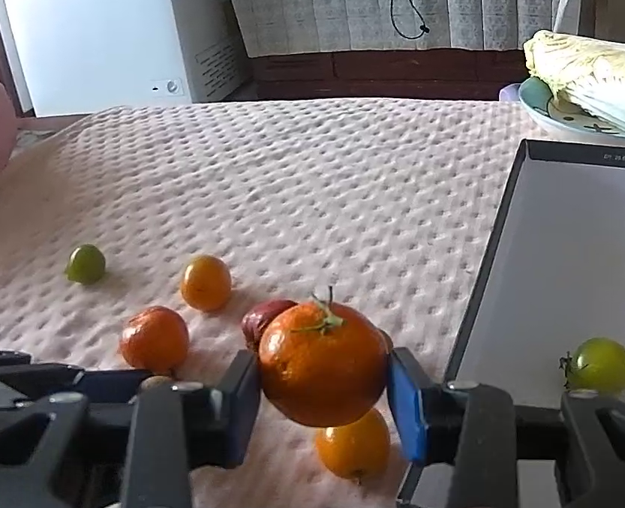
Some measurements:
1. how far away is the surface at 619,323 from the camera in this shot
0.273m
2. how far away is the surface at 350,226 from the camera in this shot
0.403m
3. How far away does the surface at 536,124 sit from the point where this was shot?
0.508m
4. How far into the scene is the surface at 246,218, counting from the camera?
0.431m
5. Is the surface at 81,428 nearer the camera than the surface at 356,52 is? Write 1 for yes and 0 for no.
1
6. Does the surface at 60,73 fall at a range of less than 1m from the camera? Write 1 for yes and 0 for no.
0
